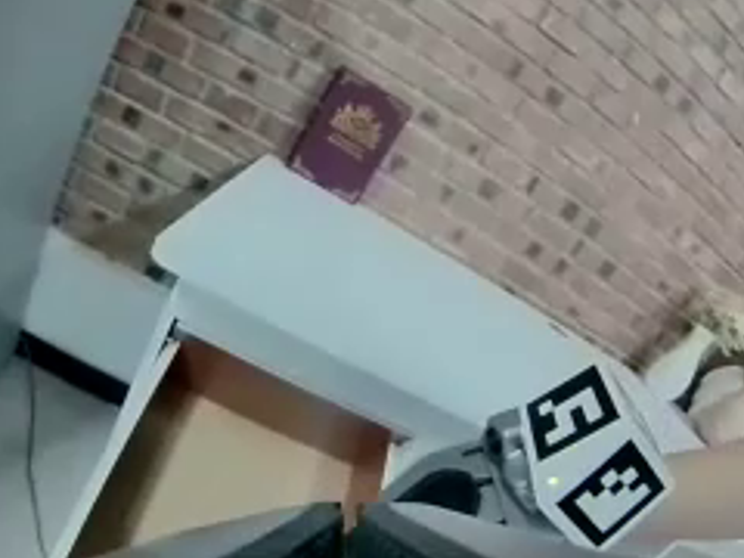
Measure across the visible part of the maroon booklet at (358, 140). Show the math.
True size ≈ 16.0 cm
Endpoints: (312, 114), (387, 157)
Size in the image = √((387 - 312)² + (157 - 114)²) = 86 px
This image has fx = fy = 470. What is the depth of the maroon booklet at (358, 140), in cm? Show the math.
Distance = focal length · true size / size in the image = 470 · 16.0 / 86 = 87.4 cm
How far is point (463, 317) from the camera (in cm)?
69.2
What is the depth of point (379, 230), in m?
0.86
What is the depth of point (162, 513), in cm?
46.8
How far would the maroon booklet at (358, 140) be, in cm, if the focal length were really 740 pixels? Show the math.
Distance = focal length · true size / size in the image = 740 · 16.0 / 86 = 137.7 cm
